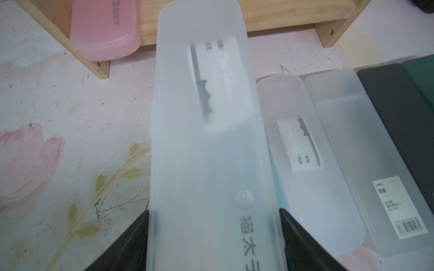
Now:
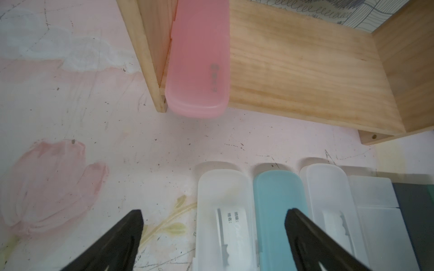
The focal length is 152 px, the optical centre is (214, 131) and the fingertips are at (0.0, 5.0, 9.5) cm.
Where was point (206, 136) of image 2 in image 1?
[150, 87]
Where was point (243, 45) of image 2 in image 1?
out of view
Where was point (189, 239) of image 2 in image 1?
[145, 179]
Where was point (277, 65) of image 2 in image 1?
out of view
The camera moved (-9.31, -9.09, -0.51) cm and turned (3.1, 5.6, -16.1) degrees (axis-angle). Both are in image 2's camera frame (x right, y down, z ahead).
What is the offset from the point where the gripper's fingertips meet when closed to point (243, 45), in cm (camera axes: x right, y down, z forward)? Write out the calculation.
In image 1: out of view, so can't triangulate
Estimated depth: about 23.3 cm
Right of the camera: about 4.5 cm
Down from the camera: about -12.3 cm
Offset = (right, down, depth) - fingertips = (4.5, -12.3, 23.3) - (0.0, 5.0, 9.5) = (4.5, -17.3, 13.8) cm
If I closed now, would that point be between the fingertips? no
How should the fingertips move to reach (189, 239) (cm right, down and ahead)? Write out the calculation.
In image 1: (145, 179)
Lens distortion: small
With the camera's turn undone = (145, 179) rotated by (-3.1, -5.6, 16.1) degrees = (112, 166)
Disparity in x = 112 - 189 = -77 px
Pixels from centre = 112 - 214 = -102 px
Depth = (focal length * move right - pixels from centre * move ahead) / disparity = (152 * (-9.31) - (-102) * (-0.51)) / (-77) = (-1415.12 - 52.02) / (-77) = -1467.14 / (-77) = 19.1 cm
Right of the camera: about -3.1 cm
Down from the camera: about 12.7 cm
Offset = (right, down, depth) - fingertips = (-3.1, 12.7, 19.1) - (0.0, 5.0, 9.5) = (-3.1, 7.7, 9.6) cm
If I closed now, would that point be between the fingertips? no
